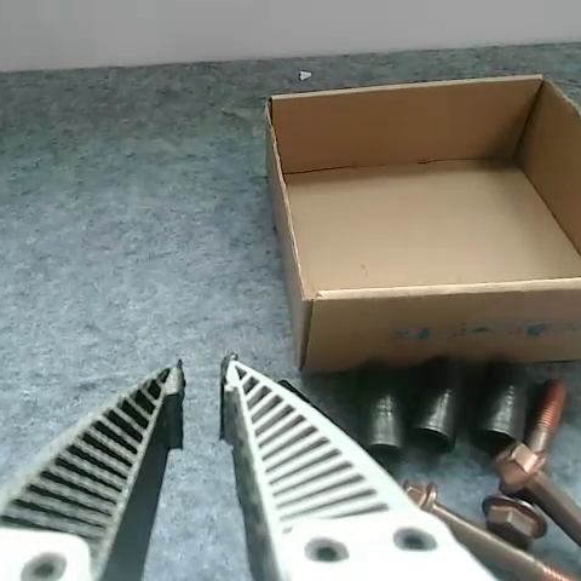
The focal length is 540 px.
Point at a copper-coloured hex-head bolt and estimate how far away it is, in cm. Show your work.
Position in the image: (513, 519)
Edge pixels: (503, 538), (522, 501)
Apparent size = √((522 - 503)² + (538 - 501)²) = 42 px
Real size ≈ 1.4 cm
Depth = focal length × real size / apparent size = 540 × 1.4 / 42 = 18.0 cm
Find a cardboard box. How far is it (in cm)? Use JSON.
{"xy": [438, 205], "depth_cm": 30.9}
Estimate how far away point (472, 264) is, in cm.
27.8
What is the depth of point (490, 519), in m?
0.190
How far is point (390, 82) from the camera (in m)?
0.402
